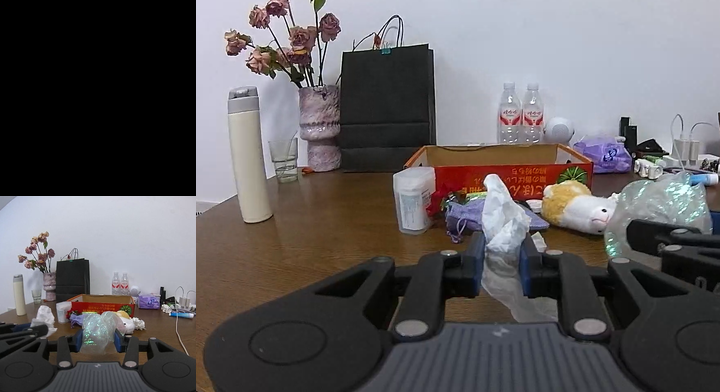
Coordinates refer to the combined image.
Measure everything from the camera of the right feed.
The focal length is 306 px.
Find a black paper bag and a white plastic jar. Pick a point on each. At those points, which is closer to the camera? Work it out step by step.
Black paper bag: at (387, 107), depth ≈ 72.6 cm
White plastic jar: at (414, 199), depth ≈ 38.7 cm
Comparison: 38.7 < 72.6
Closer to the camera: white plastic jar
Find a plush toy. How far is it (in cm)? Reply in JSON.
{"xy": [577, 209], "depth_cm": 39.1}
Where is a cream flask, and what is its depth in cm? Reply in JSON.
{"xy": [249, 156], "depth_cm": 37.0}
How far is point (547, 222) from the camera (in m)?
0.421
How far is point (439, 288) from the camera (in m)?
0.078
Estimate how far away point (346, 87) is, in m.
0.709
